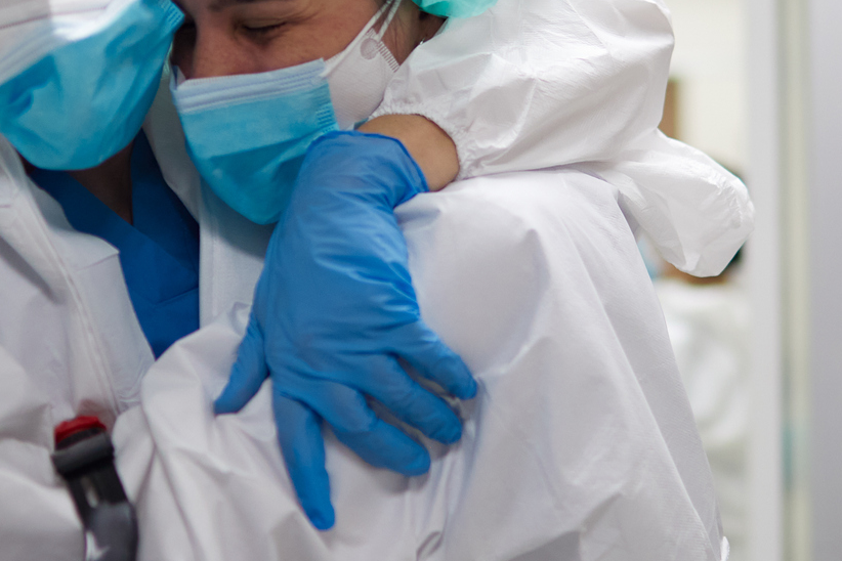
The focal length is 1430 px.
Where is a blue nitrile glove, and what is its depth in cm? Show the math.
Position in the image: (346, 324)
Edges: (333, 523), (346, 132)
Apparent span = √((346 − 333)² + (523 − 132)²) = 391 px
Real span ≈ 21.6 cm
Distance from the camera = focal length × real span / apparent span = 1430 × 21.6 / 391 = 79.0 cm
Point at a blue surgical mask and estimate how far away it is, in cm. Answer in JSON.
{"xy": [53, 58], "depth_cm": 81.8}
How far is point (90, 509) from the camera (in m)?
0.78
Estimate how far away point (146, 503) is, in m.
0.76
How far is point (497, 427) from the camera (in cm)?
80.3
